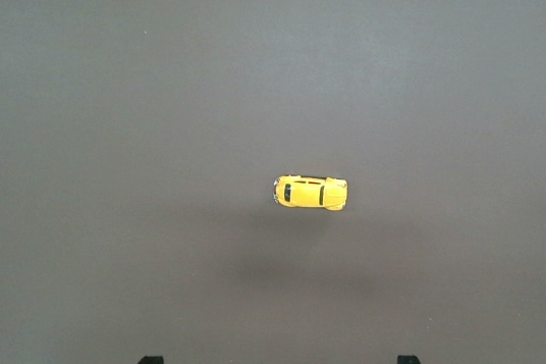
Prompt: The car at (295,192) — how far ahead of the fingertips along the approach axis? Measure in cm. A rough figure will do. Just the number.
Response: 42

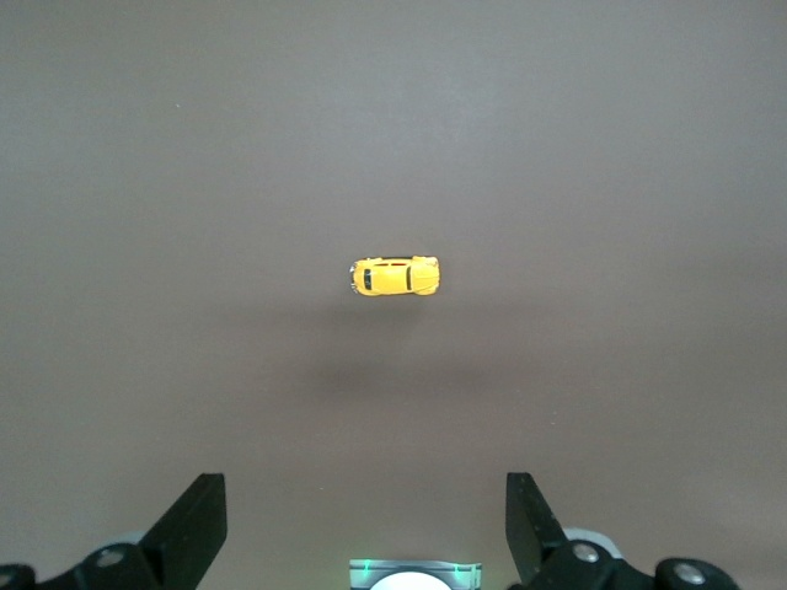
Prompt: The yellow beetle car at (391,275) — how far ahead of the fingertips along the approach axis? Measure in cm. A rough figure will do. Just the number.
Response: 42

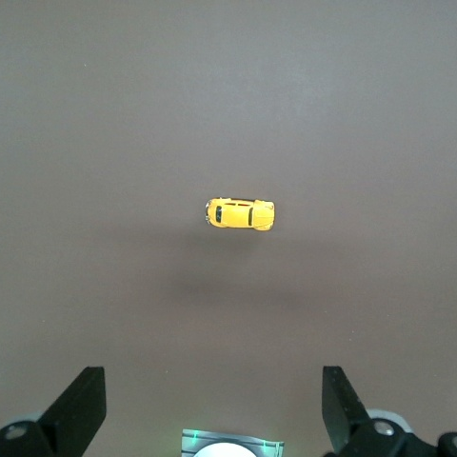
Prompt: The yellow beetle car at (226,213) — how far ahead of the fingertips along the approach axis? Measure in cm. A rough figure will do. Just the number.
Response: 41

